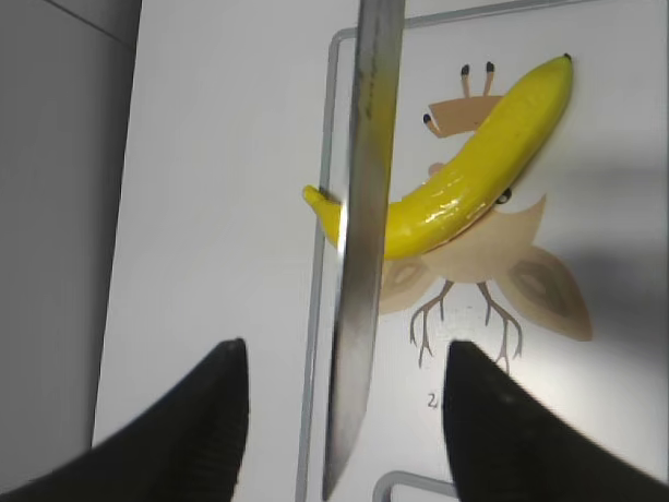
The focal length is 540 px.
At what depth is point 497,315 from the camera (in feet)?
1.05

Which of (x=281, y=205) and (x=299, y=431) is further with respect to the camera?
(x=281, y=205)

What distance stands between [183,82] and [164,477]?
450 millimetres

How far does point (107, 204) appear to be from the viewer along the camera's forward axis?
0.49m

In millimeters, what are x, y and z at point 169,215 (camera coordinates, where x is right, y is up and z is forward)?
(-141, 30, 457)

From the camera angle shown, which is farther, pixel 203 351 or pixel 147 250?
pixel 147 250

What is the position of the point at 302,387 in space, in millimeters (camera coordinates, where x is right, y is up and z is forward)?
(-22, -95, 377)

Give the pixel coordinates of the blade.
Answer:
[359,266]

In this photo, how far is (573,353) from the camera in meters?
0.30

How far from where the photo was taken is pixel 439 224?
315 mm

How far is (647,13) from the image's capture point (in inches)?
11.99

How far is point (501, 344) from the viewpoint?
0.32 metres

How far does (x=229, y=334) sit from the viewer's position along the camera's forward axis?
0.41 meters

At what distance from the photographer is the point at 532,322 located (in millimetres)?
312

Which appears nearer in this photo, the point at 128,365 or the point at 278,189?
the point at 278,189

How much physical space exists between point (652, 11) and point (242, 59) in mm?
292

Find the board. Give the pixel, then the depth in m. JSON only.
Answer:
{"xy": [594, 365], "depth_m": 0.296}

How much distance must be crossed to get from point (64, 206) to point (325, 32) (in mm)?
258

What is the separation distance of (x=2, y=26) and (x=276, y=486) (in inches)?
15.55
